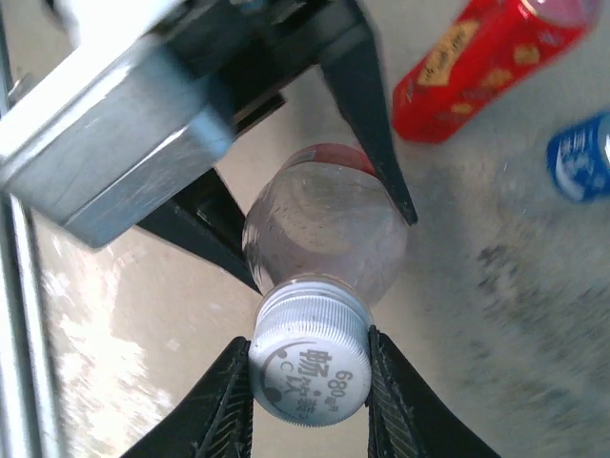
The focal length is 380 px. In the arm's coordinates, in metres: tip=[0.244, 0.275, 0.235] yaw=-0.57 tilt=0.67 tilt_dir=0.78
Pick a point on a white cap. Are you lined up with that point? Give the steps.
White cap: at (310, 360)
Going straight down, the gripper lands at: (310, 354)
Offset right in the picture ~ -0.003 m
Offset up in the picture ~ 0.001 m
Picture right, in the arm's axes = (cos(yaw), sin(yaw)) = (cos(-0.57), sin(-0.57)) = (0.842, -0.540)
Picture up, in the arm's axes = (-sin(yaw), cos(yaw)) = (0.540, 0.842)
Move = offset right * picture right + offset up * picture up = -0.003 * (0.842, -0.540) + 0.001 * (0.540, 0.842) = (-0.002, 0.002) m
New position = tip + move = (0.244, 0.275) + (-0.002, 0.002) = (0.242, 0.277) m
Length of the move = sqrt((-0.002)**2 + 0.002**2) = 0.003 m
Lined up (within 0.02 m)? 0.003 < 0.02, so yes
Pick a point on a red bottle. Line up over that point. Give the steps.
Red bottle: at (498, 42)
Going straight down, the gripper lands at: (310, 354)
Offset right in the picture ~ 0.126 m
Offset up in the picture ~ 0.158 m
Picture right, in the arm's axes = (cos(yaw), sin(yaw)) = (cos(-0.57), sin(-0.57)) = (0.842, -0.540)
Picture up, in the arm's axes = (-sin(yaw), cos(yaw)) = (0.540, 0.842)
Move = offset right * picture right + offset up * picture up = 0.126 * (0.842, -0.540) + 0.158 * (0.540, 0.842) = (0.191, 0.065) m
New position = tip + move = (0.244, 0.275) + (0.191, 0.065) = (0.435, 0.340) m
Length of the move = sqrt(0.191**2 + 0.065**2) = 0.202 m
Lined up already (within 0.02 m)? 0.202 >= 0.02, so no
